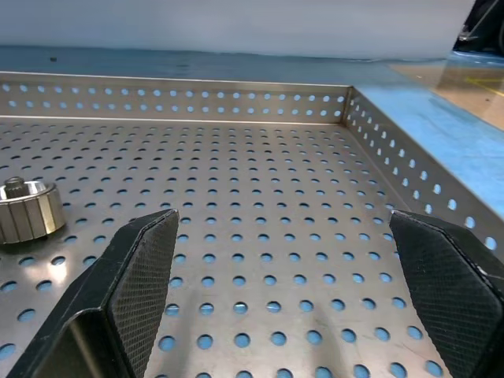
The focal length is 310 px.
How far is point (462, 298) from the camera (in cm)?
6.7
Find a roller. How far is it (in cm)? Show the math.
Pixel: (27, 211)
Endpoints: (32, 180), (32, 239)
Apparent size = 239 - 180 = 59 px
True size ≈ 3.4 cm
Distance = focal length × true size / apparent size = 310 × 3.4 / 59 = 17.9 cm
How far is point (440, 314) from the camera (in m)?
0.075
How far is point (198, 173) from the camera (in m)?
0.235
